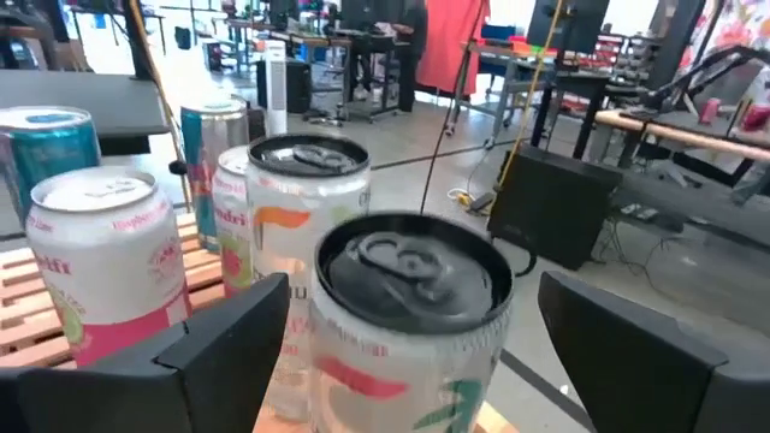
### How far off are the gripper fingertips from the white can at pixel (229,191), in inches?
6.8 inches

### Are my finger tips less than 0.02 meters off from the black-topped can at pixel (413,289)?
Yes

